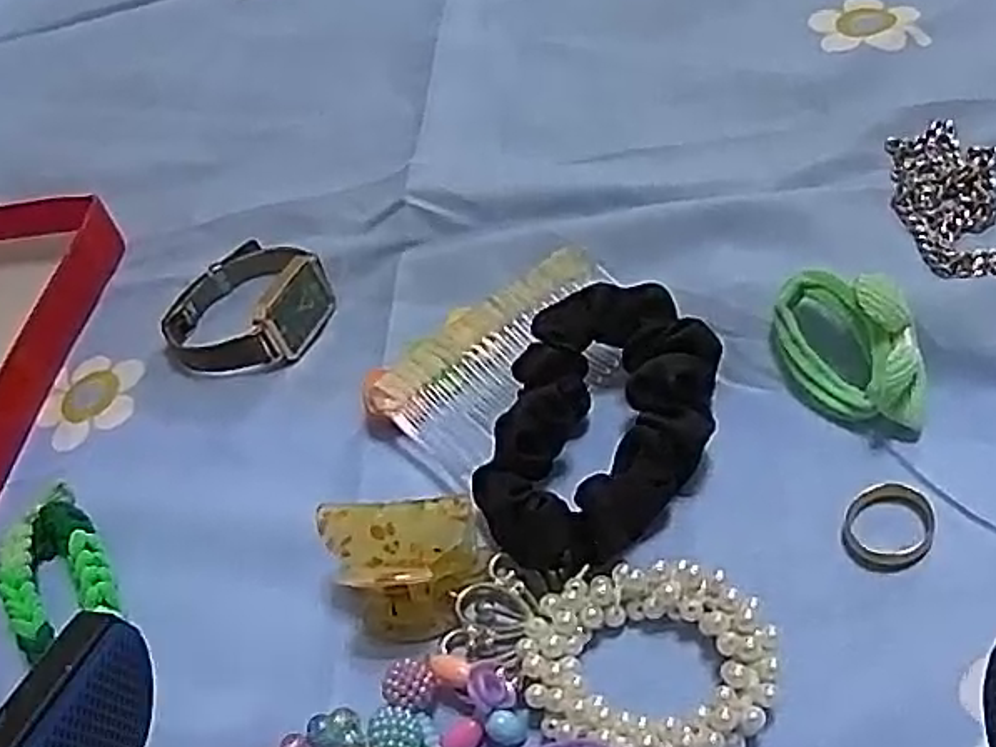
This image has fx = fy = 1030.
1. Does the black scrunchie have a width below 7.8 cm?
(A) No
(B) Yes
(B)
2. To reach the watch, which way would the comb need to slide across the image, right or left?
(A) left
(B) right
(A)
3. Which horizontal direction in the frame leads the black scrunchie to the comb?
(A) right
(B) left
(B)
